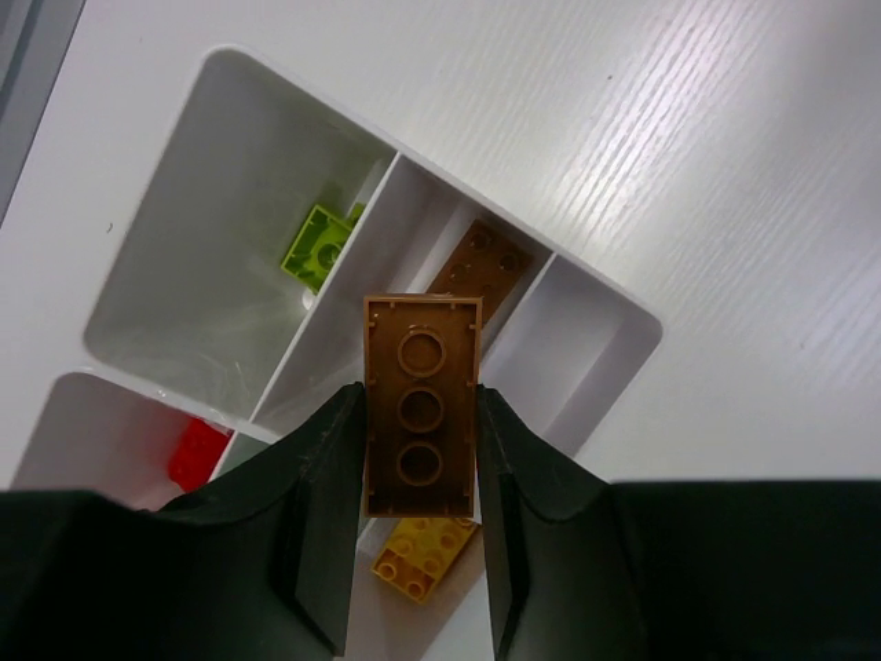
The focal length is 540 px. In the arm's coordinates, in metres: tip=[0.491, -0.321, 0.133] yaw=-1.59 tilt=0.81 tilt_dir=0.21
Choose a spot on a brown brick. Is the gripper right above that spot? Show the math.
Brown brick: at (421, 441)
Going straight down, the gripper lands at: (421, 398)
Offset right in the picture ≈ 0.001 m
Offset up in the picture ≈ -0.011 m
Picture right, in the arm's axes = (cos(yaw), sin(yaw)) = (cos(-1.59), sin(-1.59)) = (-0.019, -1.000)
Picture up, in the arm's axes = (-sin(yaw), cos(yaw)) = (1.000, -0.019)
Move = offset right × picture right + offset up × picture up = 0.001 × (-0.019, -1.000) + (-0.011) × (1.000, -0.019) = (-0.011, -0.001) m
New position = tip + move = (0.491, -0.321) + (-0.011, -0.001) = (0.480, -0.322) m
Distance to move = √((-0.011)² + (-0.001)²) = 0.011 m
Lined up (within 0.02 m)? 0.011 < 0.02, so yes
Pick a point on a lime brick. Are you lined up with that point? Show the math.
Lime brick: at (317, 251)
Going straight down, the gripper lands at: (421, 398)
Offset right in the picture ≈ -0.065 m
Offset up in the picture ≈ 0.045 m
Picture right, in the arm's axes = (cos(yaw), sin(yaw)) = (cos(-1.59), sin(-1.59)) = (-0.019, -1.000)
Picture up, in the arm's axes = (-sin(yaw), cos(yaw)) = (1.000, -0.019)
Move = offset right × picture right + offset up × picture up = -0.065 × (-0.019, -1.000) + 0.045 × (1.000, -0.019) = (0.046, 0.064) m
New position = tip + move = (0.491, -0.321) + (0.046, 0.064) = (0.537, -0.257) m
Distance to move = √(0.046² + 0.064²) = 0.079 m
Lined up (within 0.02 m)? 0.079 ≥ 0.02, so no
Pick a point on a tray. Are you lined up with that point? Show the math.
Tray: at (193, 207)
Going straight down, the gripper lands at: (421, 398)
Offset right in the picture ≈ -0.068 m
Offset up in the picture ≈ 0.054 m
Picture right, in the arm's axes = (cos(yaw), sin(yaw)) = (cos(-1.59), sin(-1.59)) = (-0.019, -1.000)
Picture up, in the arm's axes = (-sin(yaw), cos(yaw)) = (1.000, -0.019)
Move = offset right × picture right + offset up × picture up = -0.068 × (-0.019, -1.000) + 0.054 × (1.000, -0.019) = (0.055, 0.067) m
New position = tip + move = (0.491, -0.321) + (0.055, 0.067) = (0.546, -0.254) m
Distance to move = √(0.055² + 0.067²) = 0.087 m
Lined up (within 0.02 m)? 0.087 ≥ 0.02, so no
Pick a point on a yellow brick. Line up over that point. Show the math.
Yellow brick: at (420, 558)
Going straight down, the gripper lands at: (421, 398)
Offset right in the picture ≈ -0.029 m
Offset up in the picture ≈ -0.102 m
Picture right, in the arm's axes = (cos(yaw), sin(yaw)) = (cos(-1.59), sin(-1.59)) = (-0.019, -1.000)
Picture up, in the arm's axes = (-sin(yaw), cos(yaw)) = (1.000, -0.019)
Move = offset right × picture right + offset up × picture up = -0.029 × (-0.019, -1.000) + (-0.102) × (1.000, -0.019) = (-0.101, 0.031) m
New position = tip + move = (0.491, -0.321) + (-0.101, 0.031) = (0.390, -0.290) m
Distance to move = √((-0.101)² + 0.031²) = 0.106 m
Already lined up (within 0.02 m)? 0.106 ≥ 0.02, so no
